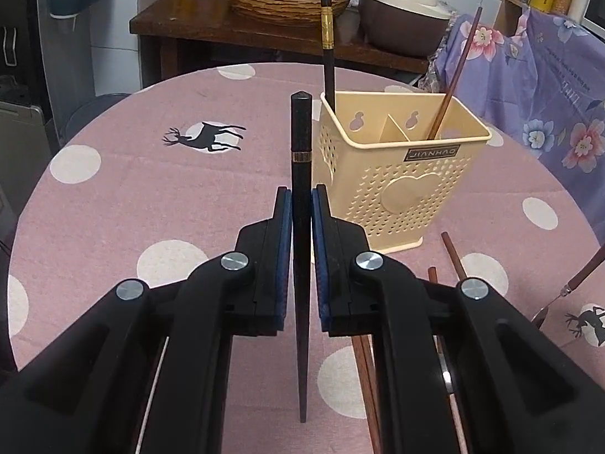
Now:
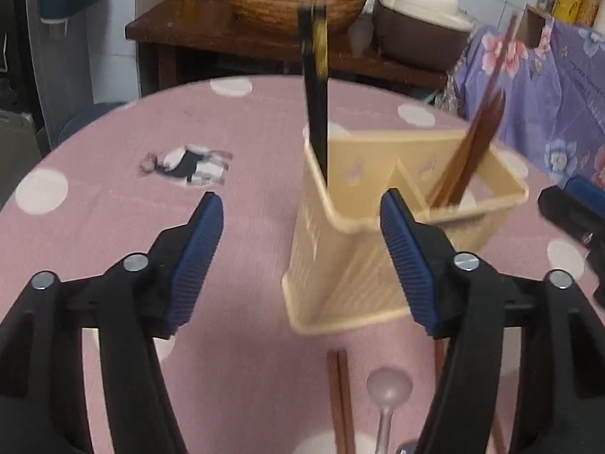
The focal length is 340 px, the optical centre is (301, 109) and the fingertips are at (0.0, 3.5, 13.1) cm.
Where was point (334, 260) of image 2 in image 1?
[349, 177]
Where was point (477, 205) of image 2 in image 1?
[452, 140]
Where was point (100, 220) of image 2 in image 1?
[134, 183]
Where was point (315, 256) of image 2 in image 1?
[332, 181]
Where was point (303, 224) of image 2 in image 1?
[320, 160]
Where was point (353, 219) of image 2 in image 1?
[363, 144]
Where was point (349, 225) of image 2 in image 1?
[361, 146]
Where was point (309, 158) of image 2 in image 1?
[325, 105]
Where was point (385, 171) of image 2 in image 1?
[380, 122]
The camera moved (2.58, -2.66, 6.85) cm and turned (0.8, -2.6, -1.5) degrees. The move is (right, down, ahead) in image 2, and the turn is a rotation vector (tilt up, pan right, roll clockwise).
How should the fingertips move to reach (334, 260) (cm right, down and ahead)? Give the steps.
In image 1: (349, 177)
Lens distortion: too large to triangulate
Depth by eye ≈ 16.6 cm
Right of the camera ≈ 1.7 cm
Down from the camera ≈ 8.0 cm
From the fingertips = (right, down, depth) - fingertips = (1.7, 8.0, 16.6) - (0.0, 3.5, 13.1) = (1.7, 4.5, 3.5) cm
Would the fingertips close on that exact spot? no
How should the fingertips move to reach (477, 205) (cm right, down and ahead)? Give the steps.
In image 1: (452, 140)
Lens distortion: too large to triangulate
Depth by eye ≈ 16.9 cm
Right of the camera ≈ 10.0 cm
Down from the camera ≈ 5.5 cm
From the fingertips = (right, down, depth) - fingertips = (10.0, 5.5, 16.9) - (0.0, 3.5, 13.1) = (10.0, 2.0, 3.8) cm
Would the fingertips close on that exact spot? no
